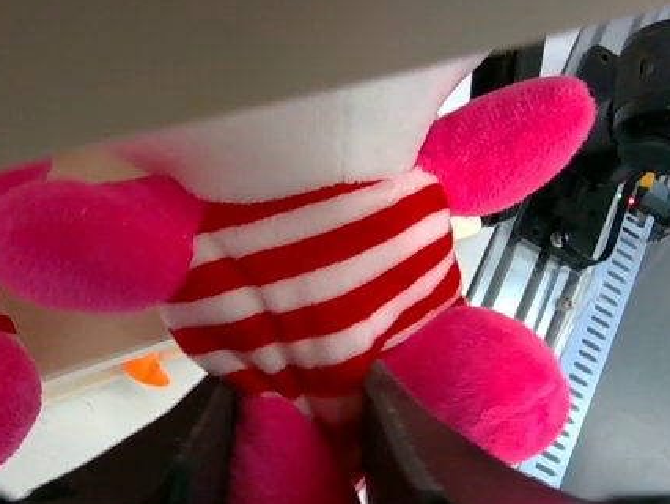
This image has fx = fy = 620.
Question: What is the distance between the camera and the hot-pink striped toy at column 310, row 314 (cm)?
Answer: About 12.5 cm

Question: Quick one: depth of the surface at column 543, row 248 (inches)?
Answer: About 20.4 in

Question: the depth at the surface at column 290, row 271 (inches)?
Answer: About 4.9 in

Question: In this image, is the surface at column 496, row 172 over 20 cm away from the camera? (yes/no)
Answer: No

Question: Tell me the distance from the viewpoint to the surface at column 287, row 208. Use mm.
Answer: About 125 mm

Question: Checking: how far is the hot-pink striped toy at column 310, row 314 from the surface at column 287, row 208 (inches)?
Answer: About 0.9 in

